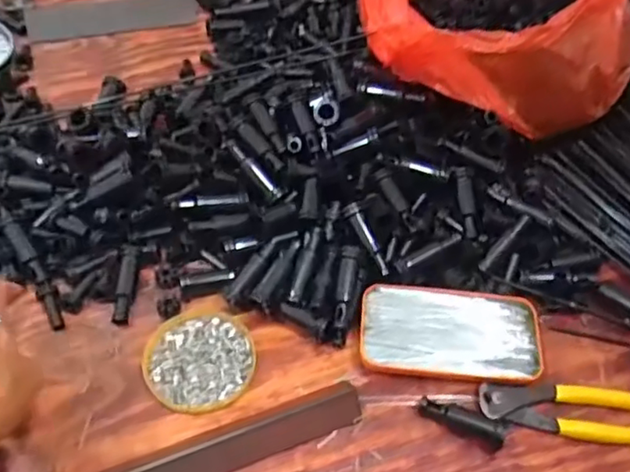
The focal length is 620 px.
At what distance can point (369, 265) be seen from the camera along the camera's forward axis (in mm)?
517

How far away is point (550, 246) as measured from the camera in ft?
1.786

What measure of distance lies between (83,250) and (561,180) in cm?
45.2

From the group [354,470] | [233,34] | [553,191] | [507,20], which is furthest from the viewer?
[233,34]

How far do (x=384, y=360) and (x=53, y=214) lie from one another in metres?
0.308

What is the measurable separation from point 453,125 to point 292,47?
0.732ft

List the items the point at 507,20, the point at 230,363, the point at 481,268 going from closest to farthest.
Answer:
the point at 230,363
the point at 481,268
the point at 507,20

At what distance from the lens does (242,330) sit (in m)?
0.498

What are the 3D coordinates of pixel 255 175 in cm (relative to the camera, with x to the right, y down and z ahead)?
(-5.2, -5.3, 55.3)

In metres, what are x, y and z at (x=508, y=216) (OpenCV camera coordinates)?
(0.178, -0.017, 0.561)

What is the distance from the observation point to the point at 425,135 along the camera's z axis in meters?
0.585

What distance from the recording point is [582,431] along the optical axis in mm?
450

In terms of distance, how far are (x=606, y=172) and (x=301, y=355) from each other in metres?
0.362

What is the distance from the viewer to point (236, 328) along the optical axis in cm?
50.1

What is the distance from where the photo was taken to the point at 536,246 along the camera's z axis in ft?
1.778

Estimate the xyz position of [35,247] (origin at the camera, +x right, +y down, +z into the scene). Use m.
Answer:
(-0.231, 0.011, 0.524)

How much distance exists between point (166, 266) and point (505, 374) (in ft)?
0.970

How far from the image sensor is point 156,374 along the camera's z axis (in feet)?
1.556

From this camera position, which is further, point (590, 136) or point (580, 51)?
point (590, 136)

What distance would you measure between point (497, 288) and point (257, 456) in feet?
0.820

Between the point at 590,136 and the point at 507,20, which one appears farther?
the point at 507,20

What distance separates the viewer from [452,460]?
1.448ft

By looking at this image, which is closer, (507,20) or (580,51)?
(580,51)
